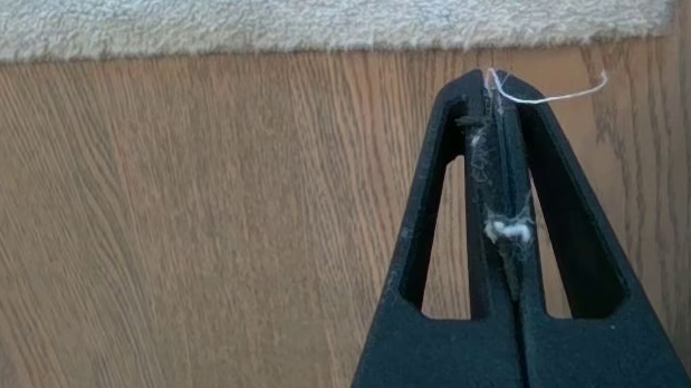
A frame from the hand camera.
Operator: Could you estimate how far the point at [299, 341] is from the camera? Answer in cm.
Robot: 56.6 cm
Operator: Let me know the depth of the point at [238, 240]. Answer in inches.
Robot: 20.8 in
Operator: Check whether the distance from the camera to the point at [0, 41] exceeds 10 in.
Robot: yes
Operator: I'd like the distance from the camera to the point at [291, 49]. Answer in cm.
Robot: 44.0 cm
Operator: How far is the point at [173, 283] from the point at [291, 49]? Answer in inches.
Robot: 8.3 in
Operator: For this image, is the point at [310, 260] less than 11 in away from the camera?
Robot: no
